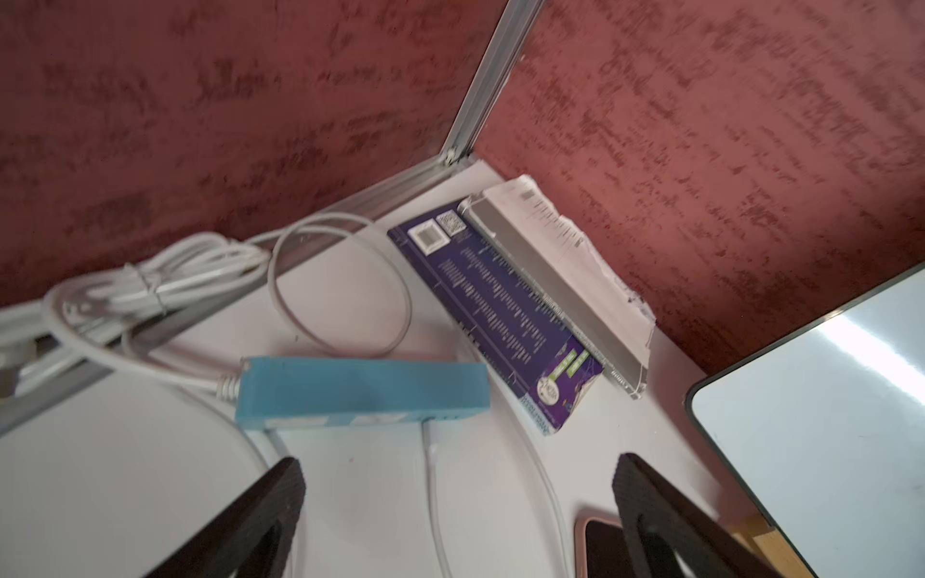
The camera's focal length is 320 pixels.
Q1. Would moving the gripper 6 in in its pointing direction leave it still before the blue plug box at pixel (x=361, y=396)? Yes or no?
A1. no

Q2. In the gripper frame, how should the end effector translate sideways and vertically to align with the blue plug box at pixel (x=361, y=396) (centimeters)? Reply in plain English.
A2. To center the blue plug box at pixel (x=361, y=396) on the tool axis, the gripper moves 6.3 cm to the left and 6.6 cm down.

